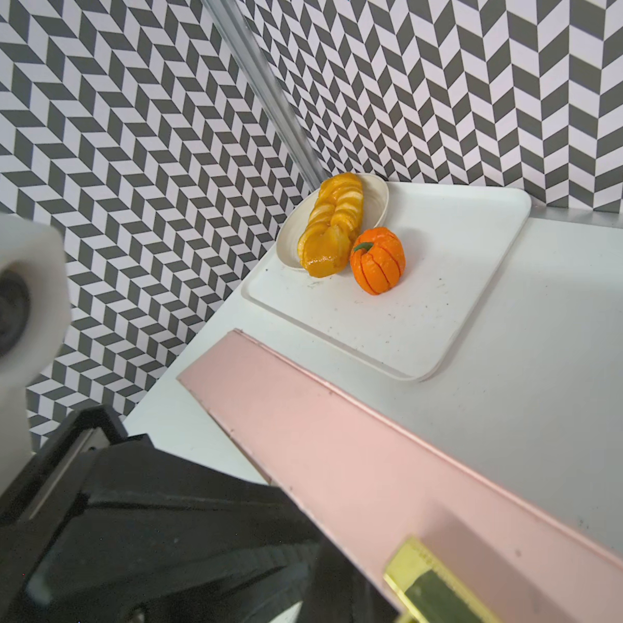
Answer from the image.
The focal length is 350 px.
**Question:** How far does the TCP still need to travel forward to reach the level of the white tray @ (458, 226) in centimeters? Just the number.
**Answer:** 37.1

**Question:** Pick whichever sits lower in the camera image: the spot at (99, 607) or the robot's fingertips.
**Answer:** the spot at (99, 607)

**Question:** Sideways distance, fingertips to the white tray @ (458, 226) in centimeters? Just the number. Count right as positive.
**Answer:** 15.7

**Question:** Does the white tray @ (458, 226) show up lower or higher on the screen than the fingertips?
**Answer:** higher

